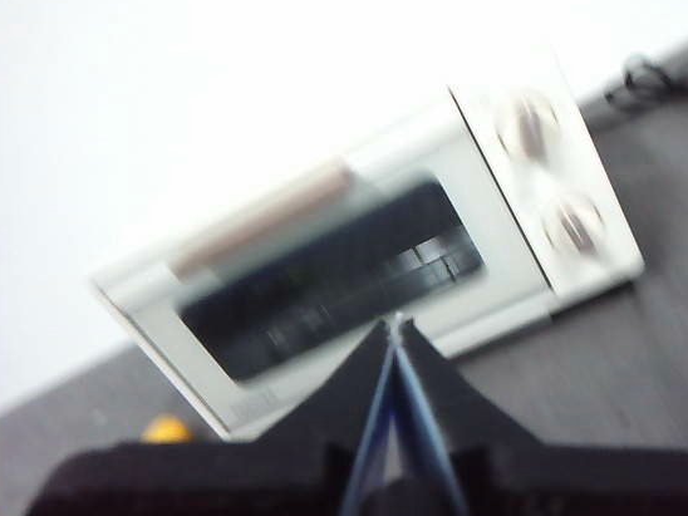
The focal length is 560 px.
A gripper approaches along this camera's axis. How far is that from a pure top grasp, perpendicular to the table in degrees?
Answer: 69 degrees
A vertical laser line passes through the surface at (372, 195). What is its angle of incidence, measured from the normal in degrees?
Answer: 84 degrees
